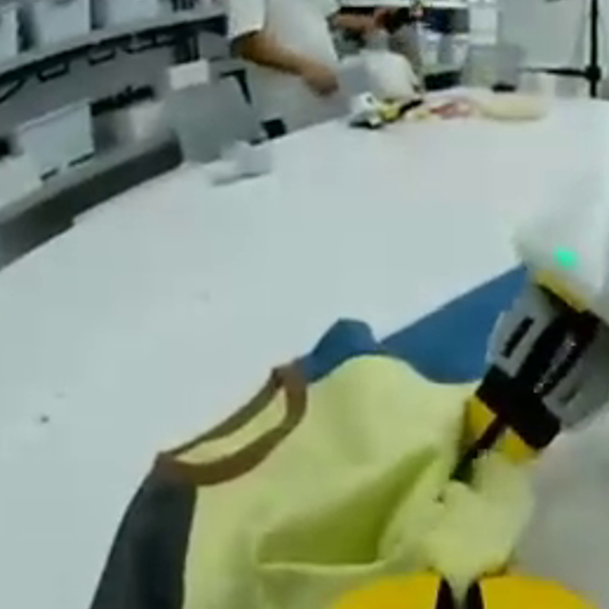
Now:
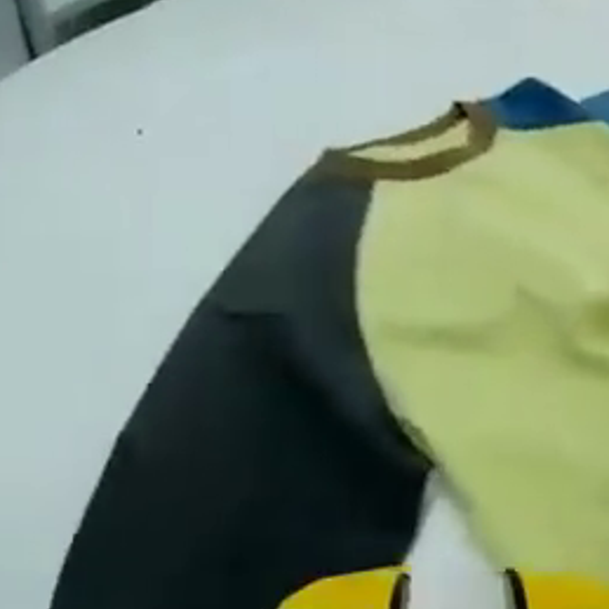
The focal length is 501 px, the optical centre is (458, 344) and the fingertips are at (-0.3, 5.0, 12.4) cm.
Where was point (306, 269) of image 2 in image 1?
[144, 596]
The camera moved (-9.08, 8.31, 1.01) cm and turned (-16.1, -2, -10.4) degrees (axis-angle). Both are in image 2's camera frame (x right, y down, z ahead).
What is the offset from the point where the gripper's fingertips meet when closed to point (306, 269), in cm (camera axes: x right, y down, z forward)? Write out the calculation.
Match in image 1: (144, 596)
Lens distortion: too large to triangulate
Estimated depth ≈ 25.3 cm
Right of the camera ≈ -8.0 cm
Down from the camera ≈ -4.0 cm
Offset = (right, down, depth) − fingertips = (-8.0, -4.0, 25.3) − (-0.3, 5.0, 12.4) = (-7.7, -9.0, 12.9) cm
Between the fingers? no
